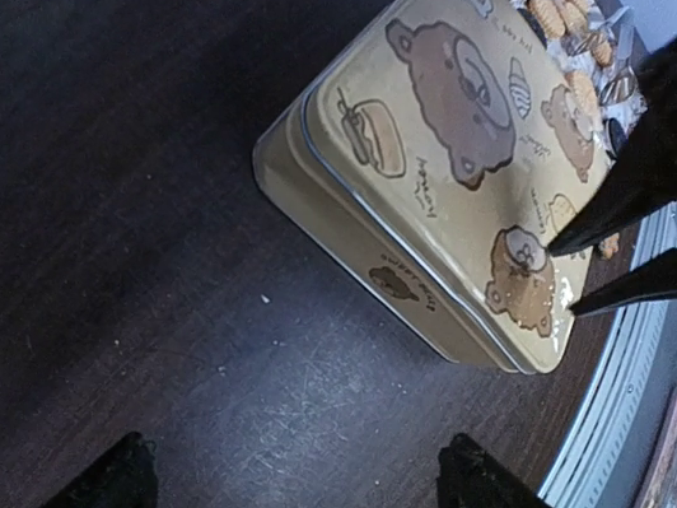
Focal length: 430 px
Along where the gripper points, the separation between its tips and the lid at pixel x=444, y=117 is 11.8 centimeters.
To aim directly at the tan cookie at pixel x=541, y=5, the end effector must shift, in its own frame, up.
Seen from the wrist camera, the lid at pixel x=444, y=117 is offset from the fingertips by 6.4 centimeters to the right.
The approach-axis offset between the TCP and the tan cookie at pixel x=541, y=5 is 32.6 centimeters.
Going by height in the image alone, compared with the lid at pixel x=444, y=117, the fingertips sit lower.
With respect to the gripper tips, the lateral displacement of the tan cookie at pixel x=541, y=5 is 23.4 centimeters to the right.
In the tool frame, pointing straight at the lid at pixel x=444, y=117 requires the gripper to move up.
